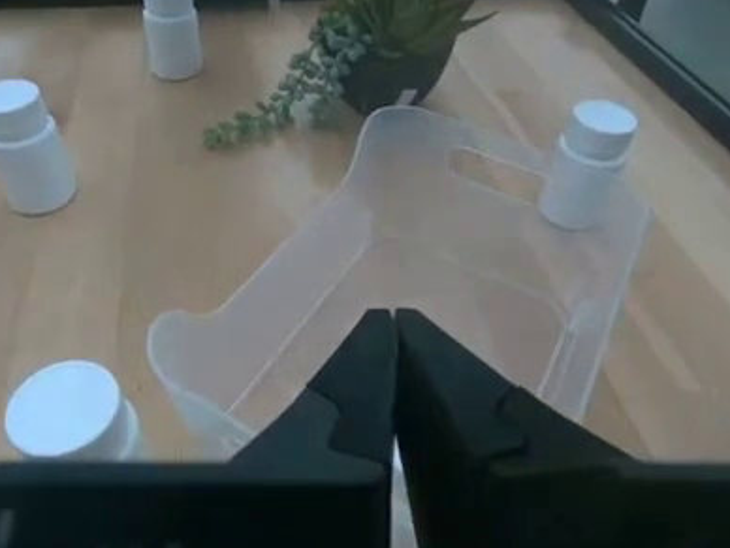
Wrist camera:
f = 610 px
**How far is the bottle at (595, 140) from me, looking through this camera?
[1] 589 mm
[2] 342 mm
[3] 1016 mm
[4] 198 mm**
[2]

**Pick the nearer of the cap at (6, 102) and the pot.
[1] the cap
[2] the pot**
[1]

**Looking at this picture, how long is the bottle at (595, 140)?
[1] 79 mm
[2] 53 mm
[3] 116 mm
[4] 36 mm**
[1]

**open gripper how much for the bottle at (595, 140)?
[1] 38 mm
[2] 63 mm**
[1]

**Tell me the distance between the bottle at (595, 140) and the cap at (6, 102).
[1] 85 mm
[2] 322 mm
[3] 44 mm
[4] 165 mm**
[2]

